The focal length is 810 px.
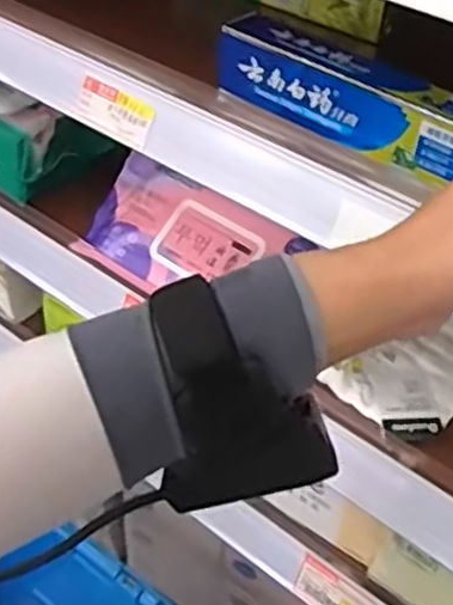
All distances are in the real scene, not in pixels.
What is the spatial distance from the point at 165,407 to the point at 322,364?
2.38 inches

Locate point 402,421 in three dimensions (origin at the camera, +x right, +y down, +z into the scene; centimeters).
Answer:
(11.6, 7.7, 54.0)

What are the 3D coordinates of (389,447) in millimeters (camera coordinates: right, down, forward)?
(105, 92, 530)

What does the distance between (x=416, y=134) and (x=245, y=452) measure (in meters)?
0.20

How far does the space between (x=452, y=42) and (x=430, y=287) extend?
320 millimetres

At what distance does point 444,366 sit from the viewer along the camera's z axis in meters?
0.57

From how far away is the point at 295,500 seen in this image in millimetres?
655

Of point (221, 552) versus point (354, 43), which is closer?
point (354, 43)

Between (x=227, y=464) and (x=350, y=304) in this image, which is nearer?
(x=350, y=304)

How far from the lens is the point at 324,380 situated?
1.833 ft

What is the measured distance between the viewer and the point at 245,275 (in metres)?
0.30

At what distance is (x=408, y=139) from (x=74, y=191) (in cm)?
37.6

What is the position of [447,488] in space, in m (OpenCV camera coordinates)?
(0.137, 0.114, 0.512)

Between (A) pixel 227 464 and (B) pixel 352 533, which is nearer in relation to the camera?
(A) pixel 227 464

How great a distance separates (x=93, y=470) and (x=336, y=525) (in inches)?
15.39

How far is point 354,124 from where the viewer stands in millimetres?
449

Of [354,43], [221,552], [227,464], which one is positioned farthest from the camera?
[221,552]

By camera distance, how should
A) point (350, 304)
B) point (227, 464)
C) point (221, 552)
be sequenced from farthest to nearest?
point (221, 552)
point (227, 464)
point (350, 304)

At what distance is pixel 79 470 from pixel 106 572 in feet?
1.36

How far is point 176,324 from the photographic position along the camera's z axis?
11.37 inches

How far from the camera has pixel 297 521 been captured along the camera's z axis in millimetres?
664

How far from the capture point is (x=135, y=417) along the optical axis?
289 mm

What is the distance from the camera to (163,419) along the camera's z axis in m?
0.29
